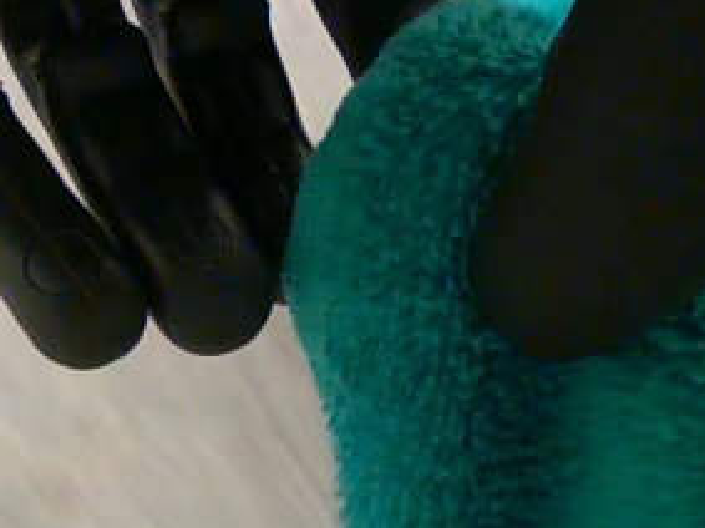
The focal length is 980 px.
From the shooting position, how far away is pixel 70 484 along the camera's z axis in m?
0.535

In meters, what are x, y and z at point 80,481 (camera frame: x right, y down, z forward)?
(-0.153, 0.123, 0.537)

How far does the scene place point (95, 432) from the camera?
54.6 cm

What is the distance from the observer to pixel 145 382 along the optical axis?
559 mm

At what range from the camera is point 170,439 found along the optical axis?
0.554 metres

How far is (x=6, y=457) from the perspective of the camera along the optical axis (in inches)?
20.89

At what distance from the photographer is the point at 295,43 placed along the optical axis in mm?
629

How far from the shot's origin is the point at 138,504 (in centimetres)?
54.1

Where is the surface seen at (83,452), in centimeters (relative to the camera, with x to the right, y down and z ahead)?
(-15.2, 10.6, 54.1)

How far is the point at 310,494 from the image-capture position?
1.850ft

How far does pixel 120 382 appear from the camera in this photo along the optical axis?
0.556 m
